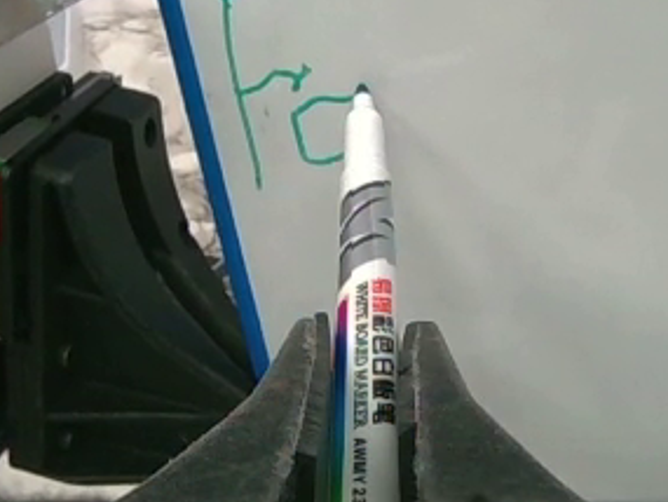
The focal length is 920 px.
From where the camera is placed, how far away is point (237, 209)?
234 millimetres

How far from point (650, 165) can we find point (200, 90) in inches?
4.12

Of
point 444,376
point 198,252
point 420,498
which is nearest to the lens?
point 420,498

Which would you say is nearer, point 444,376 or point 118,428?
point 444,376

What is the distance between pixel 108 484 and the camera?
0.26 m

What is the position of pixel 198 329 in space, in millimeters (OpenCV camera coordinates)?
(-36, 21, 254)

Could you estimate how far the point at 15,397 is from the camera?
0.25 meters

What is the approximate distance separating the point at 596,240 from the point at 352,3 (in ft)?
0.24

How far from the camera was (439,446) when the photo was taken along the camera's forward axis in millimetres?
94

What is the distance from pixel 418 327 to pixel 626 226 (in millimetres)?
74

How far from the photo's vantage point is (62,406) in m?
0.25

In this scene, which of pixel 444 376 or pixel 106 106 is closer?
pixel 444 376

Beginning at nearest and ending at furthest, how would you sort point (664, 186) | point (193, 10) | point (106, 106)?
point (664, 186) < point (193, 10) < point (106, 106)

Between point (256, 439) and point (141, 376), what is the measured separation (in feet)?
0.53

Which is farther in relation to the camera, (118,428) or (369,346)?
(118,428)

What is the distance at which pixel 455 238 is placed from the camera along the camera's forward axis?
213 mm

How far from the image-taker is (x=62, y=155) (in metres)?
0.22

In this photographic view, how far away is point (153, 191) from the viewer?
0.25m

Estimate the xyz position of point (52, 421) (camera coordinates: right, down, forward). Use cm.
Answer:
(-7.4, 4.5, 25.2)

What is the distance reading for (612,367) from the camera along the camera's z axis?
0.701 ft

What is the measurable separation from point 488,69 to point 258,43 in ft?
0.17

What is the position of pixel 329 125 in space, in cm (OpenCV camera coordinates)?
(-0.1, -2.9, 21.1)

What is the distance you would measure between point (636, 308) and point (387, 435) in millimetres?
108
